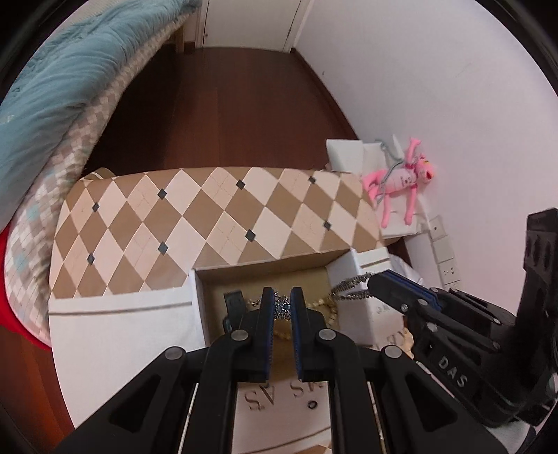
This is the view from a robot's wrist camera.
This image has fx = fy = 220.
The surface at (241, 228) is at a depth of 11.4 in.
The surface at (223, 211) is at a depth of 11.5 in.
The surface at (428, 162) is at a depth of 24.4 in.
The surface at (265, 348) is at a depth of 2.8 in.
The surface at (199, 271) is at a depth of 7.5 in.
The surface at (217, 196) is at a depth of 11.7 in.
The depth of the surface at (444, 191) is 24.0 in.
